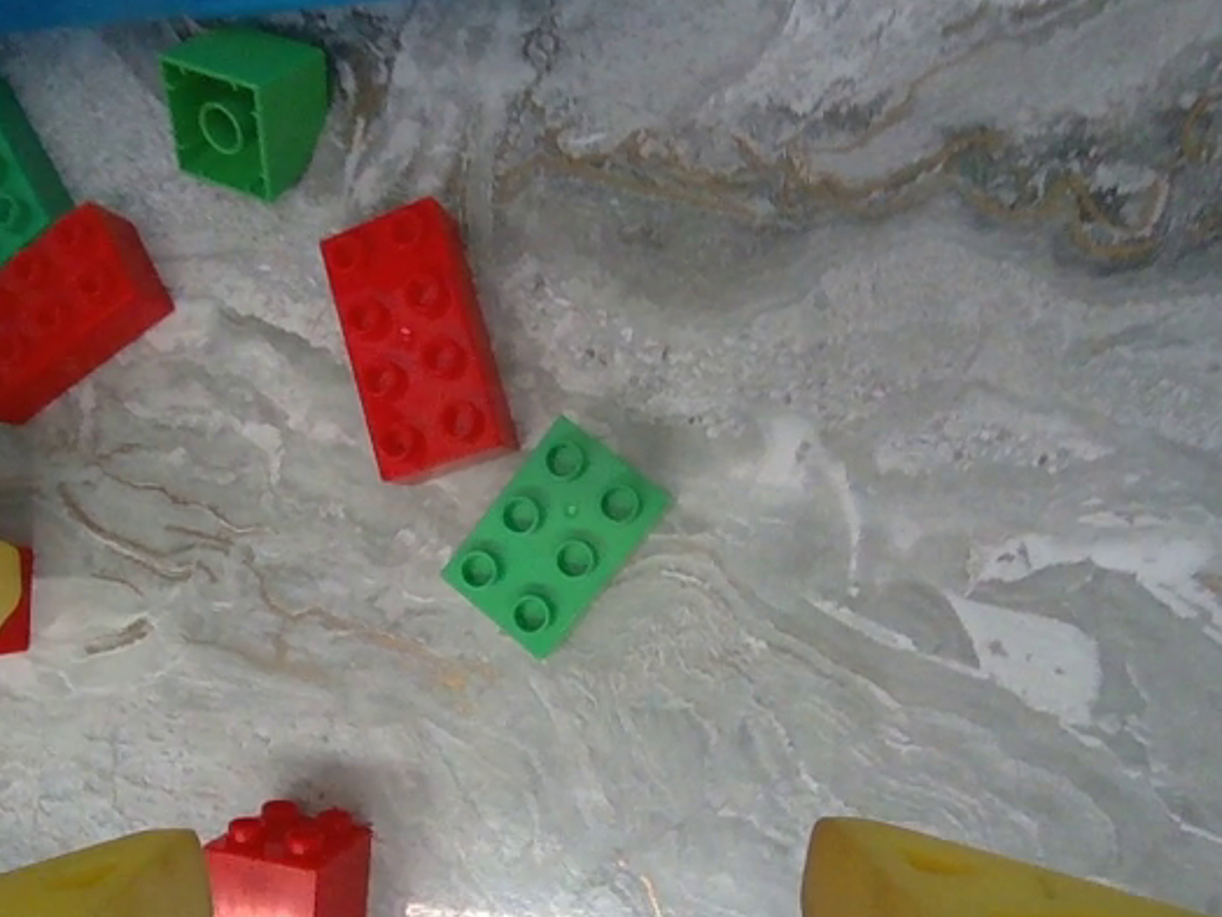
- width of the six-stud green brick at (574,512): 0.031 meters.
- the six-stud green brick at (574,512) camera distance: 0.209 meters.
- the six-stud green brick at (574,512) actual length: 0.047 meters.
